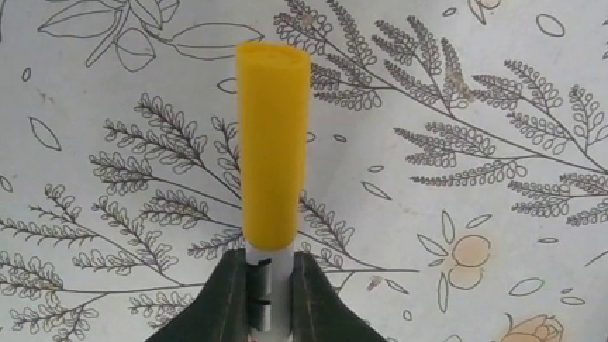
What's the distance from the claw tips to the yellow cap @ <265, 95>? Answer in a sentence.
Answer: The separation between the fingertips and the yellow cap @ <265, 95> measures 0.054 metres.
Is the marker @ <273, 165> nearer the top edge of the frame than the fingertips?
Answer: Yep.
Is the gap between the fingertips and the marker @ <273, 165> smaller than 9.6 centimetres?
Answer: Yep.
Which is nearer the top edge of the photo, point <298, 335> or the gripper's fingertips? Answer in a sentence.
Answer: The gripper's fingertips are nearer the top of the photo than point <298, 335>.
